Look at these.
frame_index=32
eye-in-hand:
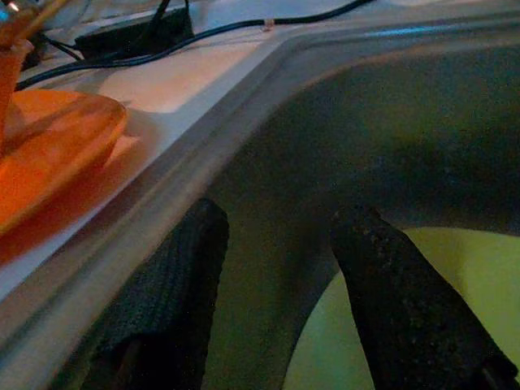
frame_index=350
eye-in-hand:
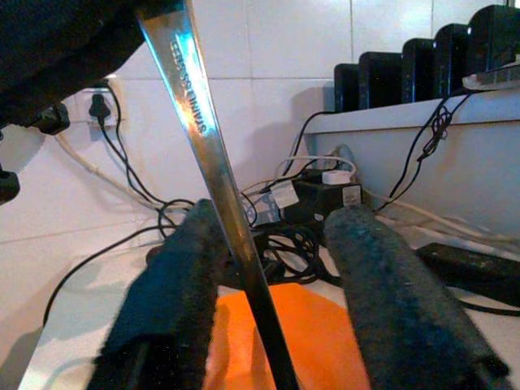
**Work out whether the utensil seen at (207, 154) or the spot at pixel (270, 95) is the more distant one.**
spot at pixel (270, 95)

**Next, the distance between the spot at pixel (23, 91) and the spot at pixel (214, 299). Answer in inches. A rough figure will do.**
3

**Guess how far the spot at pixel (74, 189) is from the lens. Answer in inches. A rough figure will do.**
24

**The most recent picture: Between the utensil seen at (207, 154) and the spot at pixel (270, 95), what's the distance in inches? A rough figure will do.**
27

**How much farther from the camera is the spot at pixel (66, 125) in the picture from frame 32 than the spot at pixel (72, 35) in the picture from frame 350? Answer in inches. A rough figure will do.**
5

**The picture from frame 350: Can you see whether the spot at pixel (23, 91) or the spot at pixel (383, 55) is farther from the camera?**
spot at pixel (383, 55)

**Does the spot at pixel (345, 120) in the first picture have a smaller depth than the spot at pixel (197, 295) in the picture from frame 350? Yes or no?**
no

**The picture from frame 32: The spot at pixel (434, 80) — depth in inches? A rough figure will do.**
9

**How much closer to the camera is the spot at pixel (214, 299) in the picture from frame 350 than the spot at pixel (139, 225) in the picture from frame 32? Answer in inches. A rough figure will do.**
2

